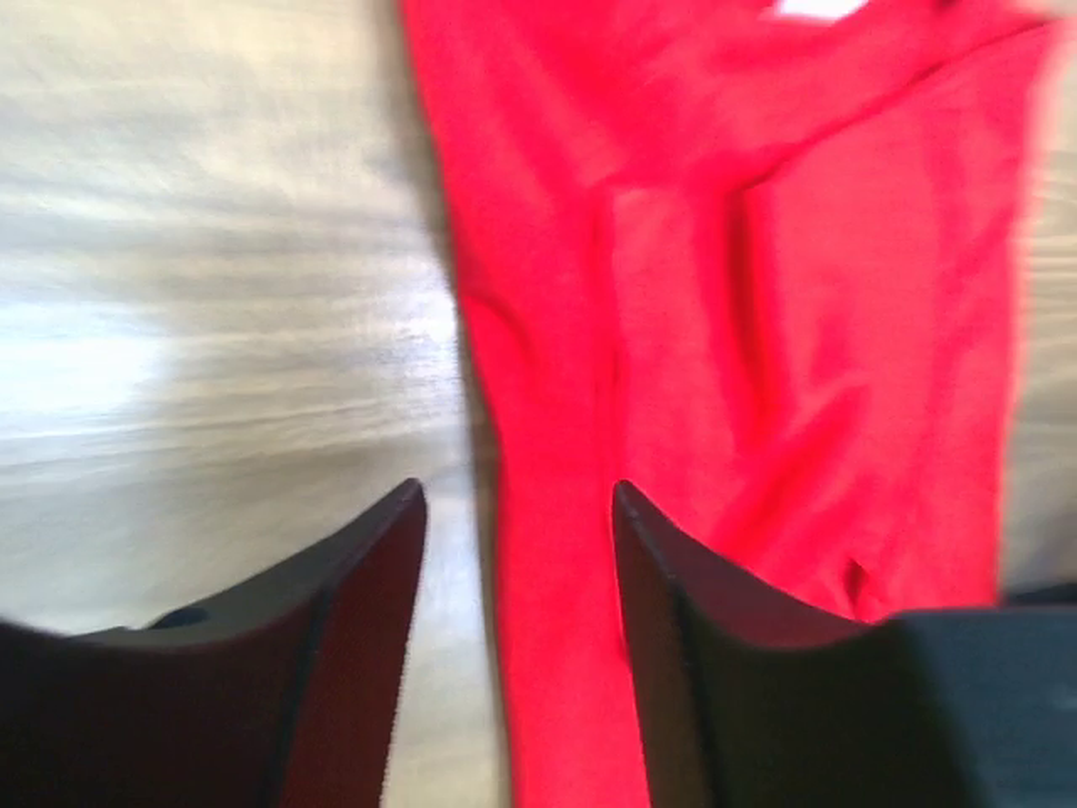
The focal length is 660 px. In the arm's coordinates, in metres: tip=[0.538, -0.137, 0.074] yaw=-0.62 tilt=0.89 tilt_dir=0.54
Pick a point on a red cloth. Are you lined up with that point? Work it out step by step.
Red cloth: pixel (734, 214)
Spot straight below the gripper: (442, 461)
Offset right in the picture ≈ 0.099 m
Offset up in the picture ≈ 0.079 m
Picture right, in the arm's axes = (cos(yaw), sin(yaw)) = (cos(-0.62), sin(-0.62)) = (0.814, -0.581)
Picture up, in the arm's axes = (-sin(yaw), cos(yaw)) = (0.581, 0.814)
Move = offset right * picture right + offset up * picture up = 0.099 * (0.814, -0.581) + 0.079 * (0.581, 0.814) = (0.126, 0.007) m
New position = tip + move = (0.538, -0.137) + (0.126, 0.007) = (0.664, -0.130) m
Length of the move = sqrt(0.126^2 + 0.007^2) = 0.126 m
Lined up (within 0.02 m)? 0.126 >= 0.02, so no
